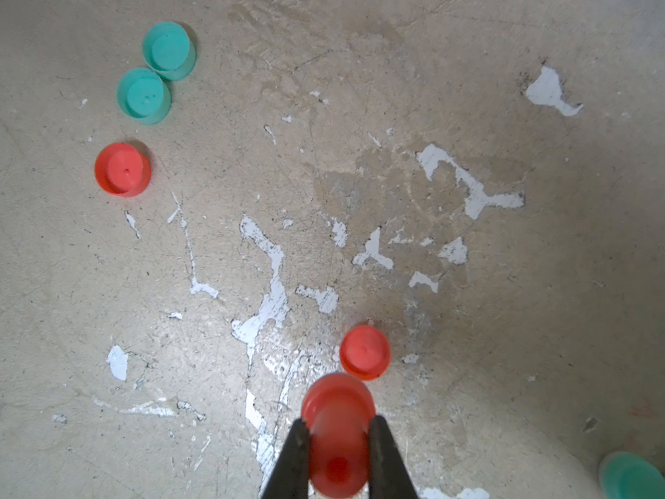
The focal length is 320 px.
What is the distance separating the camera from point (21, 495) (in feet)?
0.557

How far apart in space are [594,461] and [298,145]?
0.224m

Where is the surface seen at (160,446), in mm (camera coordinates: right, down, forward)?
(-93, 99, 170)

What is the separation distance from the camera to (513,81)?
6.92 inches

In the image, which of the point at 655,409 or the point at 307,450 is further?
the point at 655,409

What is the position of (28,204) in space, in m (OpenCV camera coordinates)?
(-0.169, -0.023, 0.177)

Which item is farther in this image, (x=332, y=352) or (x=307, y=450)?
(x=332, y=352)

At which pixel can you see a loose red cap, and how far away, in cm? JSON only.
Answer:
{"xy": [365, 350], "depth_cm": 16.8}

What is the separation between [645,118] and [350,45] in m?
0.166

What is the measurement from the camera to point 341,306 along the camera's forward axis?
0.171m

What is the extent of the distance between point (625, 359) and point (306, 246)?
180 mm

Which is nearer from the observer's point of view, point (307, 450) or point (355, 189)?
point (307, 450)

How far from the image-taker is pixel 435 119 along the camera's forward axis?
17.5 centimetres

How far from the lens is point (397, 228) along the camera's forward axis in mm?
173

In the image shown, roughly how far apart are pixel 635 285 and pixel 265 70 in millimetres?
229

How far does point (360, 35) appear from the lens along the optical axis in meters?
0.178

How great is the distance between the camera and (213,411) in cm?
17.0

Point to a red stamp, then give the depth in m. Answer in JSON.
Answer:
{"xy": [337, 400], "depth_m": 0.100}

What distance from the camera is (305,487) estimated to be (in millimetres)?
75
